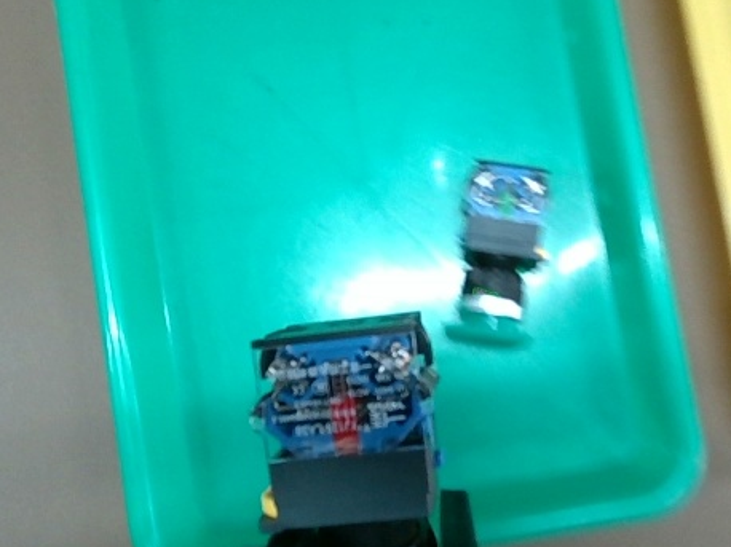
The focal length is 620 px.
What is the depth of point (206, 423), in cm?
29.3
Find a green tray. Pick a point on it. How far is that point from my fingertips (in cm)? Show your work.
Where the fingertips would meet: pixel (384, 527), depth ≈ 16.4 cm
Green tray: pixel (296, 85), depth ≈ 30.0 cm
Ahead = object depth − fingertip depth = 30.0 − 16.4 = 13.6 cm
Right of the fingertips ≈ -5.2 cm
Down from the fingertips ≈ -16.6 cm
Total distance = √(ahead² + right² + down²) = √(13.6² + (-5.2)² + (-16.6)²) = 22.1 cm
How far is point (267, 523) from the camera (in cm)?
12.2
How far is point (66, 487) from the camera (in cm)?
29.4
